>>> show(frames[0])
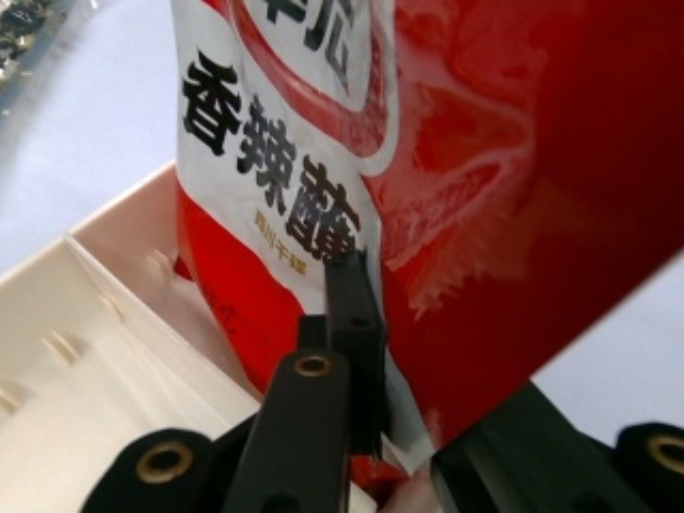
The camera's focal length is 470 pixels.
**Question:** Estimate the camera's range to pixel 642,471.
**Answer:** 54 mm

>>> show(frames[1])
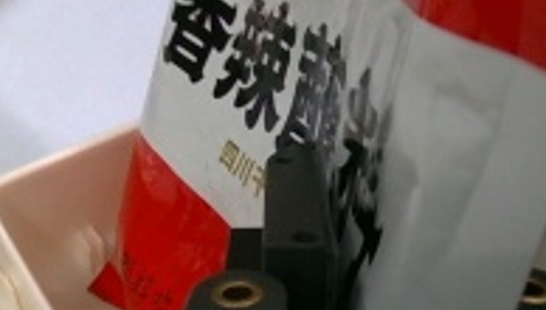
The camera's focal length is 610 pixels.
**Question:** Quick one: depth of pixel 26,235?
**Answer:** 179 mm

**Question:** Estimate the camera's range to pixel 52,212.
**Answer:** 181 mm

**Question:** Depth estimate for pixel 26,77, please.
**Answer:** 263 mm

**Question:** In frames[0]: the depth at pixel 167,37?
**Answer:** 314 mm

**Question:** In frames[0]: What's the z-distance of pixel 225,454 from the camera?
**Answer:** 60 mm

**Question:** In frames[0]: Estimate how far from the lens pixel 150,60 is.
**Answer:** 299 mm

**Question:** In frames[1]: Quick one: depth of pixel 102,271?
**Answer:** 202 mm

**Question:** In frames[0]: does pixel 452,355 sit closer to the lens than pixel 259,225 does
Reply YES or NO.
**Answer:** YES

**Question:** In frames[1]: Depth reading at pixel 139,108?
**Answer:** 261 mm

